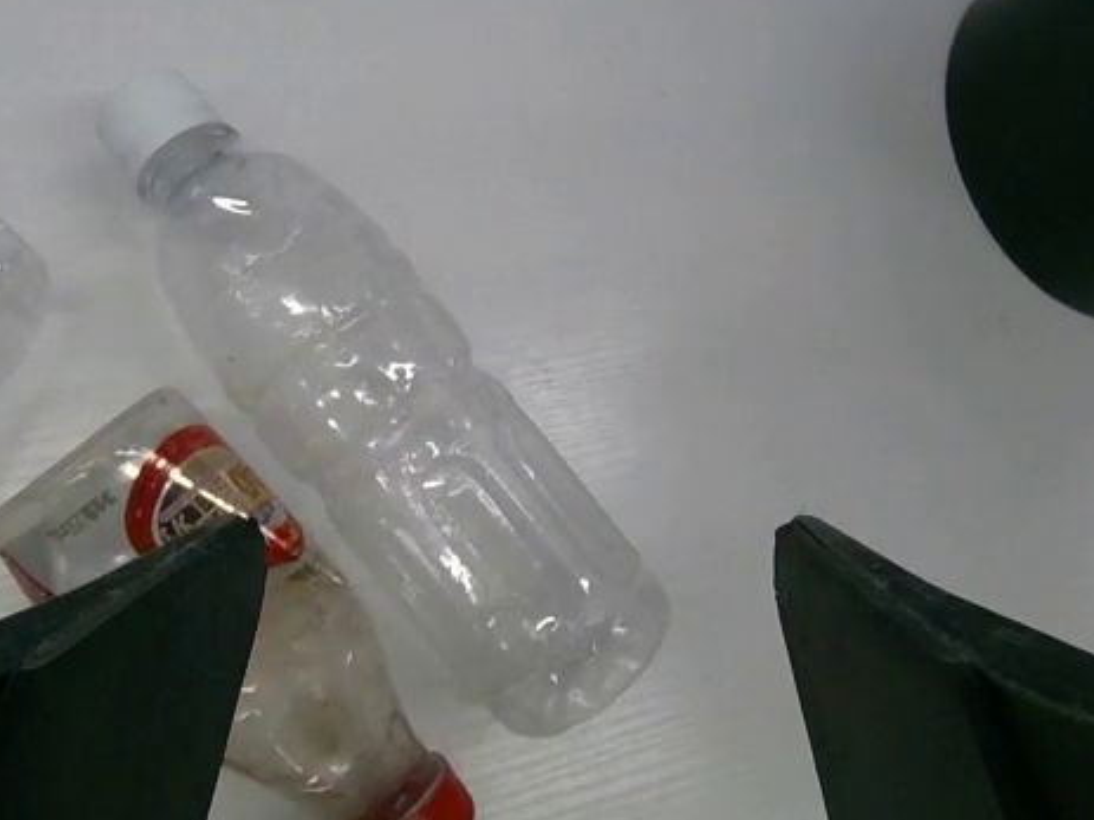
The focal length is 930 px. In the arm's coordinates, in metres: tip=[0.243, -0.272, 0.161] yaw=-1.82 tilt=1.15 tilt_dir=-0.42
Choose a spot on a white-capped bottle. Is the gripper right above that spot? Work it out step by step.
White-capped bottle: pixel (395, 459)
Spot straight below the gripper: (390, 584)
Gap right in the image ≈ -0.002 m
Gap up in the image ≈ 0.032 m
Image right, in the arm's axes = (cos(yaw), sin(yaw)) = (cos(-1.82), sin(-1.82)) = (-0.247, -0.969)
Image up, in the arm's axes = (-sin(yaw), cos(yaw)) = (0.969, -0.247)
Move = gap right × image right + gap up × image up = -0.002 × (-0.247, -0.969) + 0.032 × (0.969, -0.247) = (0.032, -0.006) m
Goal = tip + move = (0.243, -0.272) + (0.032, -0.006) = (0.275, -0.278) m
Distance to move = √(0.032² + (-0.006)²) = 0.033 m
Lined up (within 0.02 m)? 0.033 ≥ 0.02, so no
